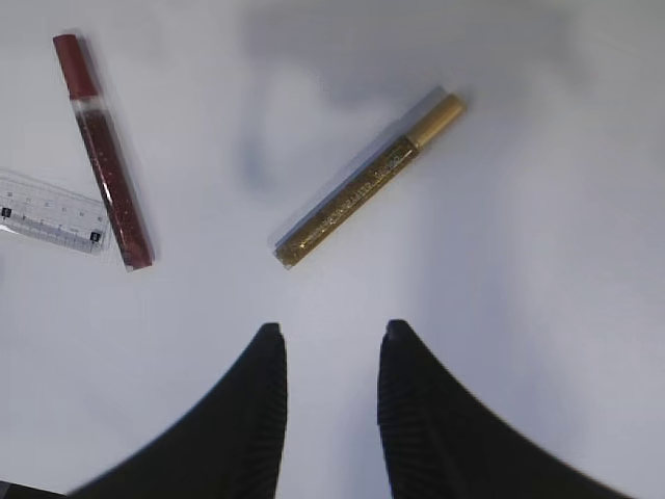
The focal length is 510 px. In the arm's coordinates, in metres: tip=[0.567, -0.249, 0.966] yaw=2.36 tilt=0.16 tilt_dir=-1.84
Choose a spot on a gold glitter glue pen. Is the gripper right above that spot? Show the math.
Gold glitter glue pen: at (369, 180)
Where the gripper would land: (348, 192)
Offset right in the picture ≈ 0.011 m
Offset up in the picture ≈ 0.008 m
Picture right, in the arm's axes = (cos(yaw), sin(yaw)) = (cos(2.36), sin(2.36)) = (-0.710, 0.704)
Picture up, in the arm's axes = (-sin(yaw), cos(yaw)) = (-0.704, -0.710)
Move = offset right × picture right + offset up × picture up = 0.011 × (-0.710, 0.704) + 0.008 × (-0.704, -0.710) = (-0.013, 0.002) m
New position = tip + move = (0.567, -0.249) + (-0.013, 0.002) = (0.554, -0.247) m
Length of the move = √((-0.013)² + 0.002²) = 0.013 m
Lined up (within 0.02 m)? 0.013 < 0.02, so yes
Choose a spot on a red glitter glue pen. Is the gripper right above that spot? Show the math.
Red glitter glue pen: at (103, 149)
Where the gripper would land: (348, 192)
Offset right in the picture ≈ -0.135 m
Offset up in the picture ≈ 0.022 m
Picture right, in the arm's axes = (cos(yaw), sin(yaw)) = (cos(2.36), sin(2.36)) = (-0.710, 0.704)
Picture up, in the arm's axes = (-sin(yaw), cos(yaw)) = (-0.704, -0.710)
Move = offset right × picture right + offset up × picture up = -0.135 × (-0.710, 0.704) + 0.022 × (-0.704, -0.710) = (0.080, -0.111) m
New position = tip + move = (0.567, -0.249) + (0.080, -0.111) = (0.647, -0.360) m
Length of the move = √(0.080² + (-0.111)²) = 0.137 m
Lined up (within 0.02 m)? 0.137 ≥ 0.02, so no
